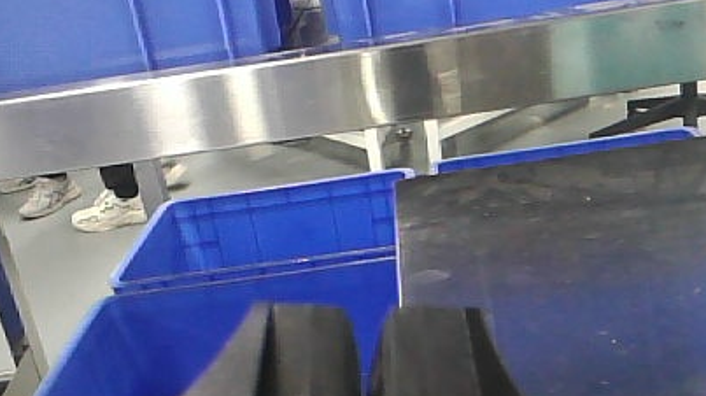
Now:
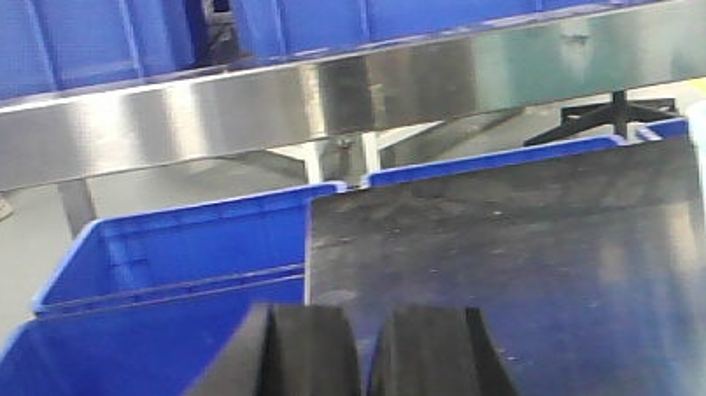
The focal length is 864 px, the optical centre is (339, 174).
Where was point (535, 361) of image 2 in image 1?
[636, 345]
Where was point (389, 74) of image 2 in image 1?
[475, 59]
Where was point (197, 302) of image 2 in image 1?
[268, 283]
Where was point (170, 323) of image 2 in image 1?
[242, 303]
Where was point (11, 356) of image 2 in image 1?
[91, 330]
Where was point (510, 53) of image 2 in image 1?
[598, 39]
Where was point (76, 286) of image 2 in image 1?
[150, 265]
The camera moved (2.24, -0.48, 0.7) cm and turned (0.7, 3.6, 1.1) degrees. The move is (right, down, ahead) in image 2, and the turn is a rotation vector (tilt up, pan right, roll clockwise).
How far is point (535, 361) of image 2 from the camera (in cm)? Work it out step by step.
Same point in image 1: (636, 345)
Lens distortion: small
Corrected for the turn = (636, 345) rotated by (-0.7, -3.6, -1.1) degrees = (580, 347)
Disparity in x = 580 - 535 = 45 px
Pixels from centre = 580 - 339 = 241 px
Depth = (focal length * move right - pixels from centre * move ahead) / disparity = (864 * 2.24 - 241 * 0.7) / 45 = (1935.36 - 168.7) / 45 = 1766.66 / 45 = 39.3 cm
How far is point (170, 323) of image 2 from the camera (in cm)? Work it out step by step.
Same point in image 1: (242, 303)
Lens distortion: small
Corrected for the turn = (242, 303) rotated by (-0.7, -3.6, -1.1) degrees = (189, 317)
Disparity in x = 189 - 170 = 19 px
Pixels from centre = 189 - 339 = -150 px
Depth = (focal length * move right - pixels from centre * move ahead) / disparity = (864 * 2.24 - (-150) * 0.7) / 19 = (1935.36 - (-105)) / 19 = 2040.36 / 19 = 107.4 cm
